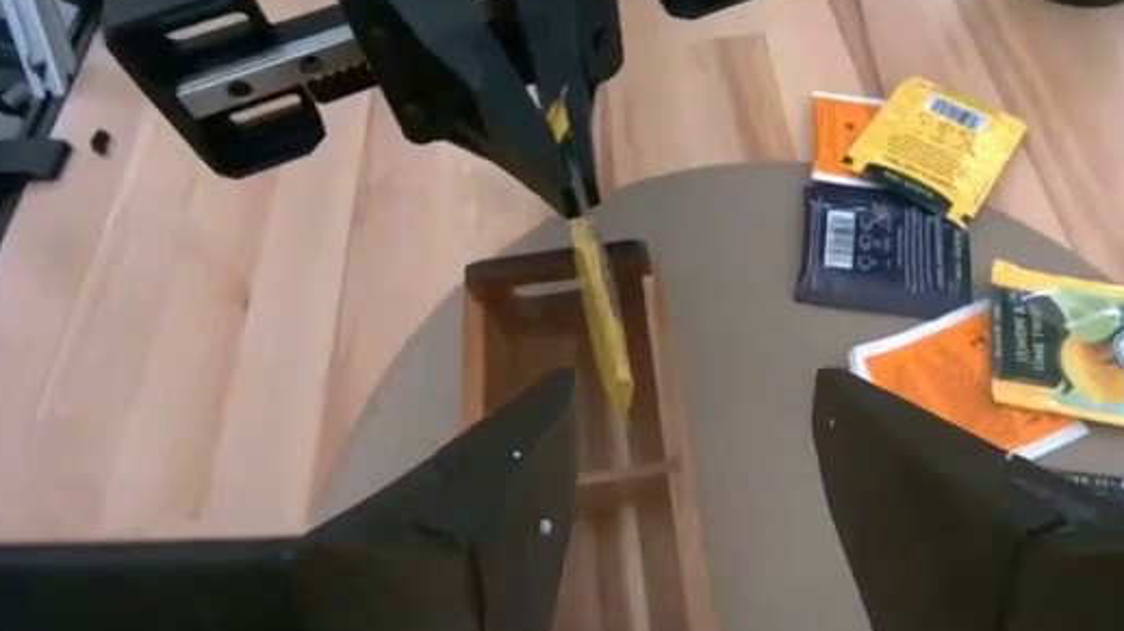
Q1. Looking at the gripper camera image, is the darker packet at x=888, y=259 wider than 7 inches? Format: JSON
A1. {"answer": false}

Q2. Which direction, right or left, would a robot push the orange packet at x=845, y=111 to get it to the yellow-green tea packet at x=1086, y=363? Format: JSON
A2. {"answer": "right"}

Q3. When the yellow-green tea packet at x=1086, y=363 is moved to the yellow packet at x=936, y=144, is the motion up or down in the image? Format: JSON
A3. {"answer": "up"}

